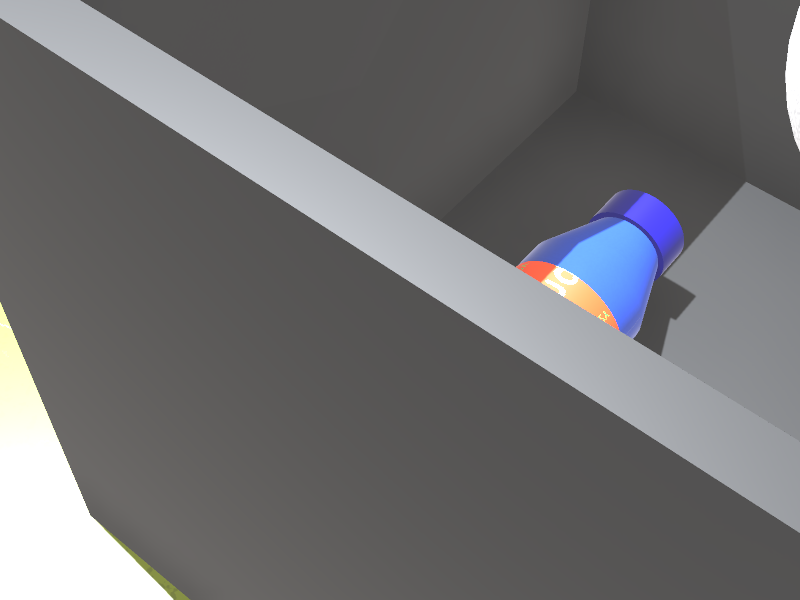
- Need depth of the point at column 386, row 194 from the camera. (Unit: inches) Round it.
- Somewhere near 7 inches.
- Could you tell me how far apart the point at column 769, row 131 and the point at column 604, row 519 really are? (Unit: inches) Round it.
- Estimated: 12 inches.
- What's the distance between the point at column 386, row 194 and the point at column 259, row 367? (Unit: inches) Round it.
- It's about 2 inches.
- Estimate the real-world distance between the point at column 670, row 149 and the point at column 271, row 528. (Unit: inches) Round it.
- Best guess: 10 inches.
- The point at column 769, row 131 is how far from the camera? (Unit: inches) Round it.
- Depth: 18 inches.
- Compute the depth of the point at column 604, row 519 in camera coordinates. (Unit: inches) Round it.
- 7 inches from the camera.
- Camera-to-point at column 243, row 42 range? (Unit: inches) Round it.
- 12 inches.
